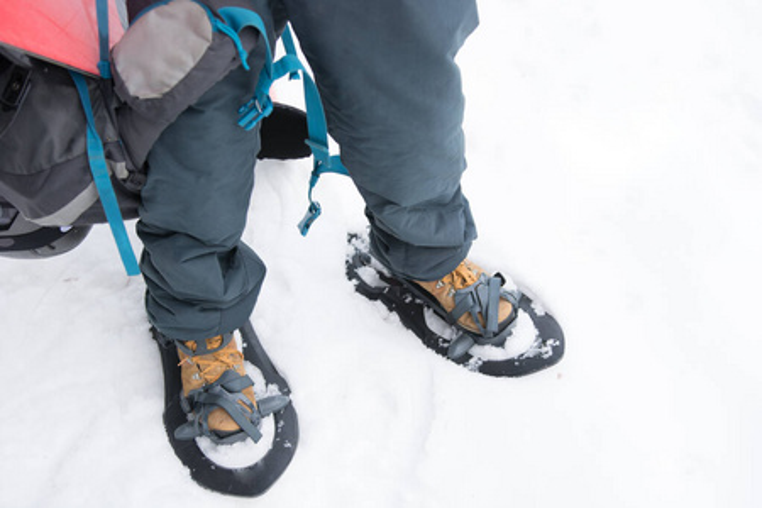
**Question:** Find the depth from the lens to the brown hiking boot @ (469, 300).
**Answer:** About 149.8 centimeters.

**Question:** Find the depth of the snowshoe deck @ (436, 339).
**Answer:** About 155.3 centimeters.

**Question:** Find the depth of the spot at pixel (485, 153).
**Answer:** About 184.3 centimeters.

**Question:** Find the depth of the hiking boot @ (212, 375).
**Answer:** About 139.2 centimeters.

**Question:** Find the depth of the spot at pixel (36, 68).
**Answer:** About 104.3 centimeters.

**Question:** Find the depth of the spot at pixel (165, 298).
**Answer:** About 127.7 centimeters.

